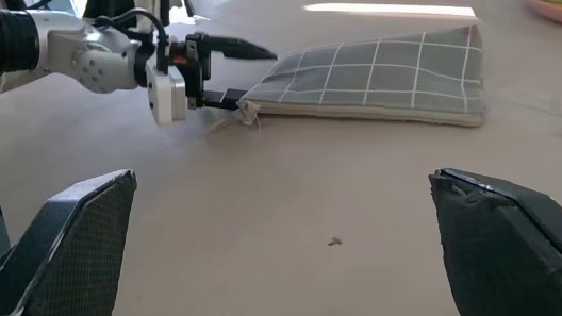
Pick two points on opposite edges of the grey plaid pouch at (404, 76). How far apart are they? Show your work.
Actual size ≈ 20.4 cm
Endpoints: (267, 76), (481, 76)
Apparent size = 481 - 267 = 214 px
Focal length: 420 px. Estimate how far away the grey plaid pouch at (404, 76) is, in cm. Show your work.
Distance = focal length · actual size / apparent size = 420 · 20.4 / 214 = 40.0 cm
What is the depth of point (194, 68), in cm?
38.9
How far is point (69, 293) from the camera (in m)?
0.066
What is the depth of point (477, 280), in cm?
7.9
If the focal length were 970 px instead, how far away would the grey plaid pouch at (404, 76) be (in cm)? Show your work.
Distance = focal length · actual size / apparent size = 970 · 20.4 / 214 = 92.5 cm
